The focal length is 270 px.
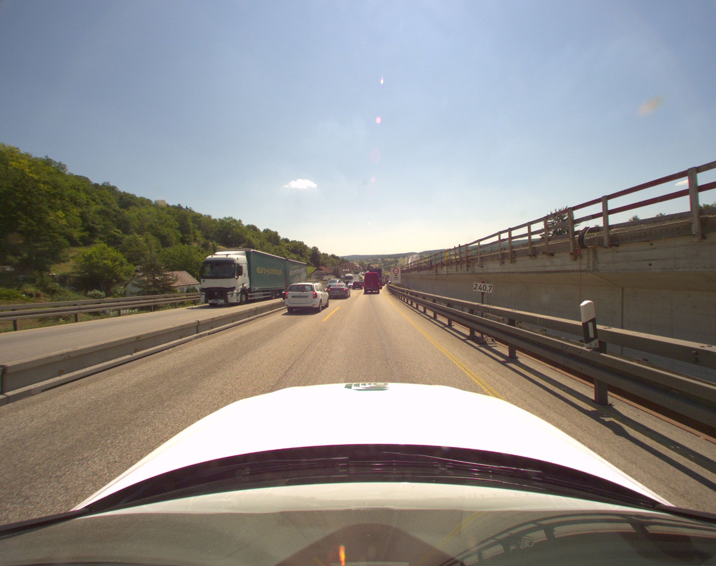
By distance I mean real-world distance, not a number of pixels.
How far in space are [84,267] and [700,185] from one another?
76.3 meters

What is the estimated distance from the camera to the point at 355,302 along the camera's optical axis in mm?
19681

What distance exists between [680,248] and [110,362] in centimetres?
1271

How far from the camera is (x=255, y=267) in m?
20.8

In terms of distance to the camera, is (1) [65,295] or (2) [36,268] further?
(2) [36,268]

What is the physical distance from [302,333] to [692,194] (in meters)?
10.1

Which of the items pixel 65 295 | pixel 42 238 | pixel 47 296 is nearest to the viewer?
pixel 65 295

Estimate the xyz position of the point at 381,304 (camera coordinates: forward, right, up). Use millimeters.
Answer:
(18176, 1273, -1519)

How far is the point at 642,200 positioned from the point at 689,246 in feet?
5.19

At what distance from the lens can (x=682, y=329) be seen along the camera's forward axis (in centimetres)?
745

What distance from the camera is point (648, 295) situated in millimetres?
8268

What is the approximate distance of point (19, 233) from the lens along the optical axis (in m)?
44.4

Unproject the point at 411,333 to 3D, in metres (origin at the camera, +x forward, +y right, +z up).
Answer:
(7.86, 1.43, -1.51)

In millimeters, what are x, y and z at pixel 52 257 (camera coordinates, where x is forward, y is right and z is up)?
(49010, -56772, 4363)

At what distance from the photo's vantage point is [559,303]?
39.6 feet

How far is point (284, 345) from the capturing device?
658 cm

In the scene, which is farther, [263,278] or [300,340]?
[263,278]

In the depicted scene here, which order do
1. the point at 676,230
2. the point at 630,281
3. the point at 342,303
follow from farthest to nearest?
the point at 342,303 > the point at 630,281 > the point at 676,230

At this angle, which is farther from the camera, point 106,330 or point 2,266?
point 2,266

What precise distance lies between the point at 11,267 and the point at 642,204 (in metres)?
79.5

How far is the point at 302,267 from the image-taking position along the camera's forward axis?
3408 centimetres

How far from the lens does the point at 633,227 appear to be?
775 cm

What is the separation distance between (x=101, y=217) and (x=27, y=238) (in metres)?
38.9
